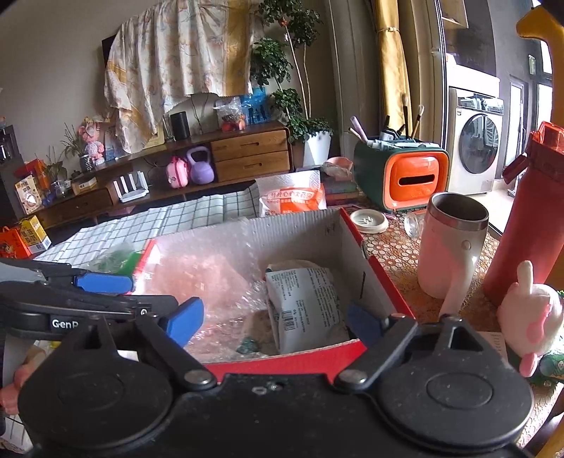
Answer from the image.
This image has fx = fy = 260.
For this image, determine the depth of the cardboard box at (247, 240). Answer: 36.9 centimeters.
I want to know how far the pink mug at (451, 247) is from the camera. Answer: 25.5 centimeters.
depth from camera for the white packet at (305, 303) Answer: 27.5 centimeters.
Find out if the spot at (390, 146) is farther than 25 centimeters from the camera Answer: Yep.
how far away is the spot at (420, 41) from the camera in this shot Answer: 105.3 centimeters.
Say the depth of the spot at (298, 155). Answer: 175.4 centimeters.
